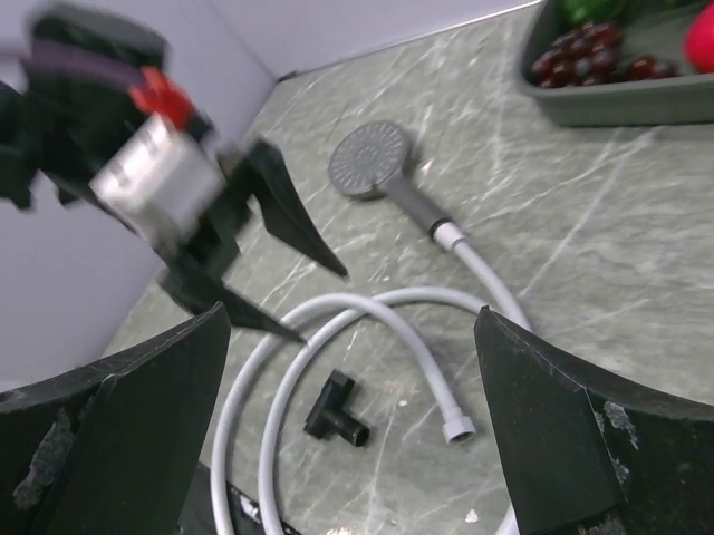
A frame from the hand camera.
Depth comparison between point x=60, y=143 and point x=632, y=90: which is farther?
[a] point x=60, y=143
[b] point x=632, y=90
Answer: b
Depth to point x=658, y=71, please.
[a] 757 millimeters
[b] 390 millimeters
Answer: b
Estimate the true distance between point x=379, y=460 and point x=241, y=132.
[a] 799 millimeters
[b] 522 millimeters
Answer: a
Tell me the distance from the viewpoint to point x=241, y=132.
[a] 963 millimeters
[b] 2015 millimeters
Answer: a
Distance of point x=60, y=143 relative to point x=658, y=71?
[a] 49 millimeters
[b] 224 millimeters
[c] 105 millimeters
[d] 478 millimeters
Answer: d
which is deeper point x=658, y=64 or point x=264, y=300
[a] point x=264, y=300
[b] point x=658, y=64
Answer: a
